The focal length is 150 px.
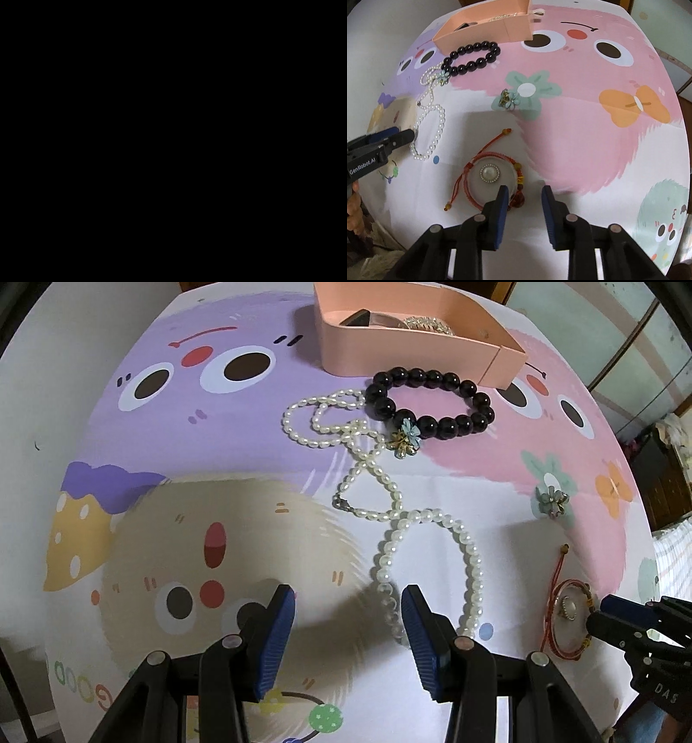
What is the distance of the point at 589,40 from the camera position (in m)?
0.179

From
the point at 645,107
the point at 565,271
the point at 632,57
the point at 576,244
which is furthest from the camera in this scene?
the point at 632,57

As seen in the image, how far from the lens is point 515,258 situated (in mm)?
110

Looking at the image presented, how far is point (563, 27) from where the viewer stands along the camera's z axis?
198mm

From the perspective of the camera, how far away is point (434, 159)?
16.1 centimetres

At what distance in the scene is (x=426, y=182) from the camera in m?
0.154

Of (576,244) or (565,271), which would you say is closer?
(576,244)

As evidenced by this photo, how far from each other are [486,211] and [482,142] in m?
0.084

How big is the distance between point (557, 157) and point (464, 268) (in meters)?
0.117

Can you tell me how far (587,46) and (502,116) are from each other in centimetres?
16.6

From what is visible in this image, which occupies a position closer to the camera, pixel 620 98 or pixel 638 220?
pixel 638 220

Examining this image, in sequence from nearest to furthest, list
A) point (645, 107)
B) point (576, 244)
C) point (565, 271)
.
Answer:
1. point (576, 244)
2. point (565, 271)
3. point (645, 107)

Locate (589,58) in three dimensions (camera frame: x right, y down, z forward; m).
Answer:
(0.093, -0.114, 0.166)

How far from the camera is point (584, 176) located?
0.124 meters

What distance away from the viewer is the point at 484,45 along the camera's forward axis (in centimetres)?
19.6

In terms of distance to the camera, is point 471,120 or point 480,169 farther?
point 471,120

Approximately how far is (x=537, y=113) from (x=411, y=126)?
0.624ft

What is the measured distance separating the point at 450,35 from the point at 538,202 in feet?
0.888

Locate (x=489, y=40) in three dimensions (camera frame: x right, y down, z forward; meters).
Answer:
(-0.050, -0.162, 0.200)

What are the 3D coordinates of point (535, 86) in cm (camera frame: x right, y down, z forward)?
(1.8, -6.2, 16.4)

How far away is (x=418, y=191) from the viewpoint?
152 millimetres

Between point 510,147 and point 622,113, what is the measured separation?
5.06 inches

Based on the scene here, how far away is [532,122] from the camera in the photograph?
151mm
